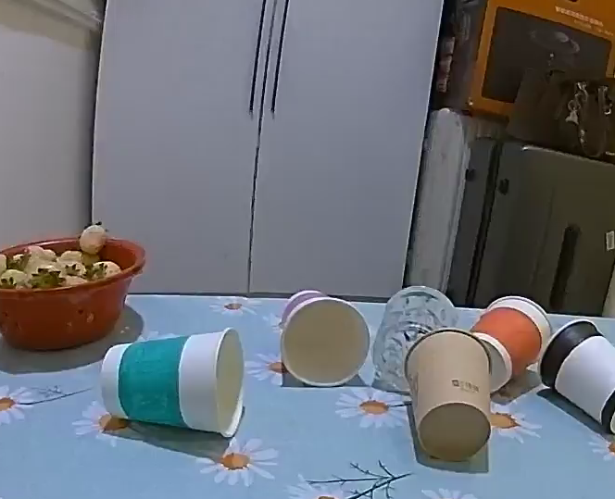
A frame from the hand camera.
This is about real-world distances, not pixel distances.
* **est. distance the spot at (225,279) to the spot at (264,372):** 1.35 m
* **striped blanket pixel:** no striped blanket visible
* **sensor-to-spot at (536,196) distance:** 1.31 m
* **white cabinet visible:** yes
* **teal-banded cup position in the image:** (175,383)
